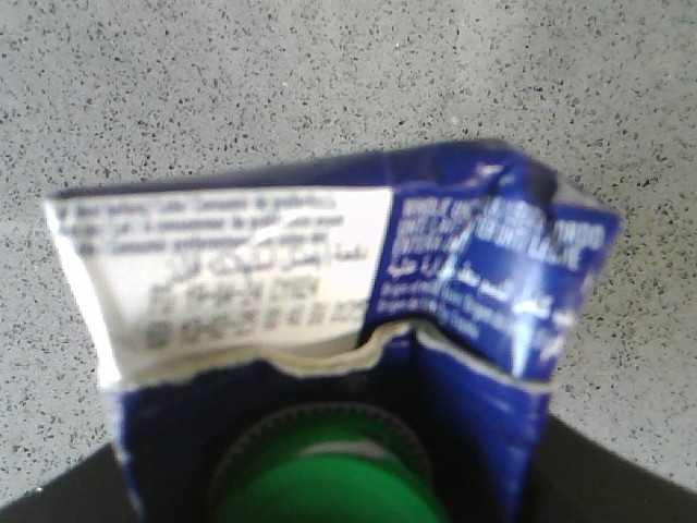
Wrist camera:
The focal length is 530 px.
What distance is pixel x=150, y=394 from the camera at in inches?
2.6
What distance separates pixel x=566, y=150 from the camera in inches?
10.6
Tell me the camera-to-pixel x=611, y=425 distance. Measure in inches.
10.1
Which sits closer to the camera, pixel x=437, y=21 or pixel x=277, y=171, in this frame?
pixel x=277, y=171
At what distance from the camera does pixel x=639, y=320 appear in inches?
10.2
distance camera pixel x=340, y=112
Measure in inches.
10.8
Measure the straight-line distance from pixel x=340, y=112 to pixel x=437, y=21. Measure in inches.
2.7
